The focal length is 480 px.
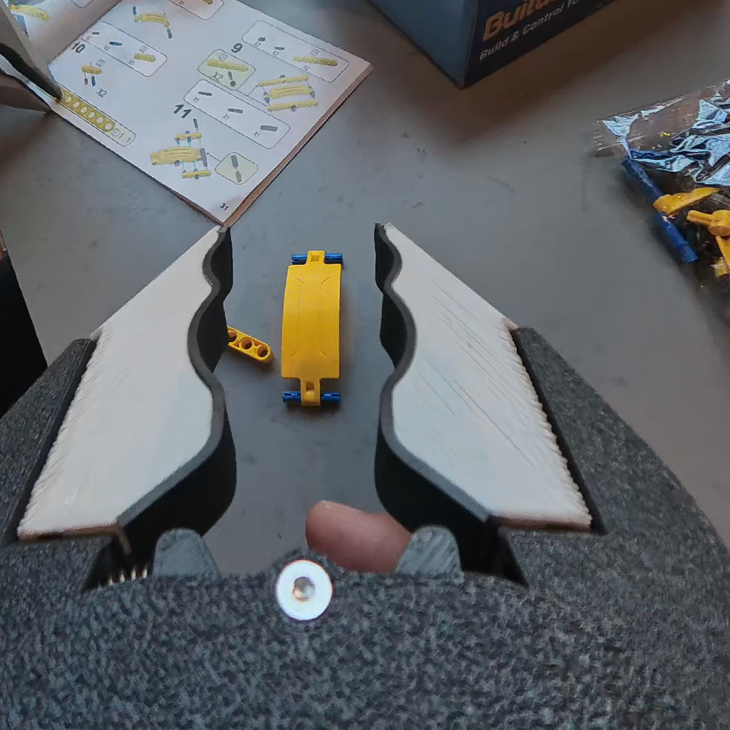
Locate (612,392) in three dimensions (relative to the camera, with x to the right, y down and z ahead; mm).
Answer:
(94, 8, 206)

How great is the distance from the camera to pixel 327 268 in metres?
0.210

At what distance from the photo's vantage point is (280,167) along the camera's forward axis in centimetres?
23.7

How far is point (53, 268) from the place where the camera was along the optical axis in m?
0.229

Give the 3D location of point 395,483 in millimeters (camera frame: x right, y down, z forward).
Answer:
(4, 17, 79)

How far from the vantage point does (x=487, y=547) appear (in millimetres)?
71

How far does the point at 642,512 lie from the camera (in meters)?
0.073

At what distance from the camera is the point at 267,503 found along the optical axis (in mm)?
200

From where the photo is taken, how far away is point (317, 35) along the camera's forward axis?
0.847 feet

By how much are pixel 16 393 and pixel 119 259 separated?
0.601 feet

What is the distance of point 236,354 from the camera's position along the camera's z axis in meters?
0.215

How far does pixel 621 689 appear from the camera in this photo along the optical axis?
54mm

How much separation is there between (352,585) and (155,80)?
0.980ft

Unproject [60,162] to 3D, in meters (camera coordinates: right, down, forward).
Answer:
(-0.177, -0.116, 0.244)
